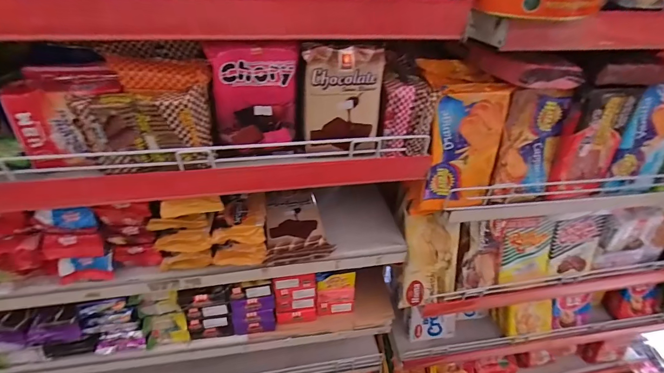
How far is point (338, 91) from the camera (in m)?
0.443
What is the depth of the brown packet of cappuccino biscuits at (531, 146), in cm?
55.6
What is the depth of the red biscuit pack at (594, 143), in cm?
55.7
